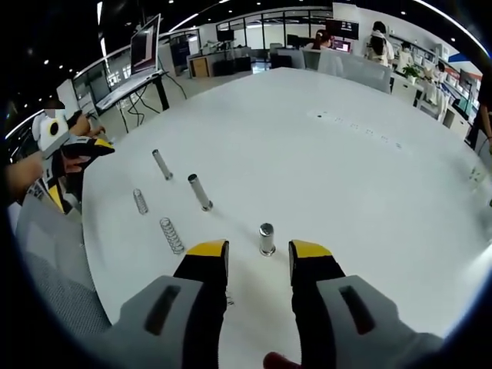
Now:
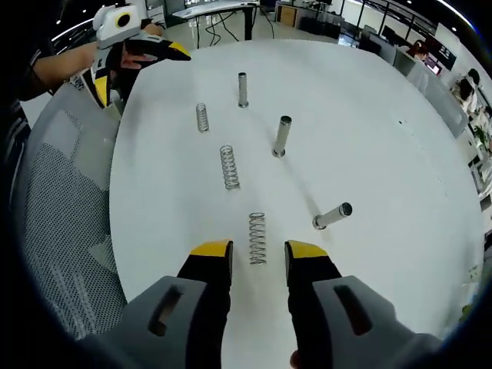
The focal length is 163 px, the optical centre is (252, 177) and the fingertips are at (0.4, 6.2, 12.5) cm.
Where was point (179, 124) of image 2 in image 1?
[126, 213]
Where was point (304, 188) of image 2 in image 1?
[243, 228]
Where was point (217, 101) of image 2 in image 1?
[148, 182]
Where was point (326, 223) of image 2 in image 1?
[270, 247]
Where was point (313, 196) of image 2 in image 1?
[252, 231]
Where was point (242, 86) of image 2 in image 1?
[160, 161]
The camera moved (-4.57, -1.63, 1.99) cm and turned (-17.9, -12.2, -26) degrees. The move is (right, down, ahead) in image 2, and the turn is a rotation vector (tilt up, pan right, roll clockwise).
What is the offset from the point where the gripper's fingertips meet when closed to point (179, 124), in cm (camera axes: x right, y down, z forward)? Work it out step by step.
Match in image 1: (126, 213)
Lens distortion: too large to triangulate
Depth by eye ≈ 23.5 cm
Right of the camera ≈ -11.8 cm
Down from the camera ≈ -8.5 cm
Offset = (right, down, depth) - fingertips = (-11.8, -8.5, 23.5) - (0.4, 6.2, 12.5) = (-12.2, -14.7, 11.0) cm
Between the fingers? no
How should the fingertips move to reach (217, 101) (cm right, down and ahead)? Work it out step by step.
Match in image 1: (148, 182)
Lens distortion: too large to triangulate
Depth by eye ≈ 26.5 cm
Right of the camera ≈ -6.3 cm
Down from the camera ≈ -13.6 cm
Offset = (right, down, depth) - fingertips = (-6.3, -13.6, 26.5) - (0.4, 6.2, 12.5) = (-6.7, -19.8, 14.0) cm
Between the fingers? no
